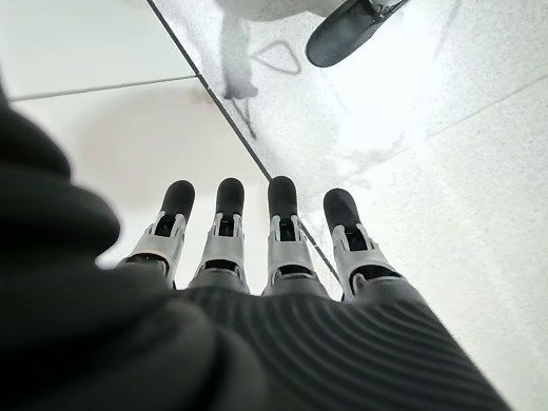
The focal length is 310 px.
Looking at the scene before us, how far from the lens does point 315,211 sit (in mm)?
606

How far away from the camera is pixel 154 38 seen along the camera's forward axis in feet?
1.28

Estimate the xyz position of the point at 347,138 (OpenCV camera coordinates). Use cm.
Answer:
(12.3, -11.5, 55.4)

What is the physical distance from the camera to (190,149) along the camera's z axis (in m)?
0.35

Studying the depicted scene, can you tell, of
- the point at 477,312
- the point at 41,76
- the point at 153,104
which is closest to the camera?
the point at 41,76

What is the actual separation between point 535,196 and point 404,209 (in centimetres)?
19.4

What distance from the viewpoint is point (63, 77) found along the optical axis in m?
0.23

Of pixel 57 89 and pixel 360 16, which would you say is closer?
pixel 57 89

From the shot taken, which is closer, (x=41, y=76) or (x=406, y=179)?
(x=41, y=76)

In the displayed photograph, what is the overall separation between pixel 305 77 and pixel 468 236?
1.297 feet

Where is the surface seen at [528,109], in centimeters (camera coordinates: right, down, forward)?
(37.3, -14.4, 50.9)

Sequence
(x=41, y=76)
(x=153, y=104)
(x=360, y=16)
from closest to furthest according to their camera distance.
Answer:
(x=41, y=76) < (x=153, y=104) < (x=360, y=16)

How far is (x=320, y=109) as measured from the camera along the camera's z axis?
539 millimetres

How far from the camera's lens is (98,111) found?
249mm

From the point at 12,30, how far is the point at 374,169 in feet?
1.72

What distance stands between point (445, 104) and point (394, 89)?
79mm

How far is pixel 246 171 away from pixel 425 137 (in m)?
0.30

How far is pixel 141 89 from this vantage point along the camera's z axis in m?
0.32

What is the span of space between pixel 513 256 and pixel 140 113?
0.65m

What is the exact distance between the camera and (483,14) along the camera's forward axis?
46.7 cm

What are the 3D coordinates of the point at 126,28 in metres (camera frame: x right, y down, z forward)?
(-0.174, -0.211, 0.343)

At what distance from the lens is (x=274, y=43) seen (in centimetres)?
50.6

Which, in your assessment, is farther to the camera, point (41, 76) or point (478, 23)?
point (478, 23)
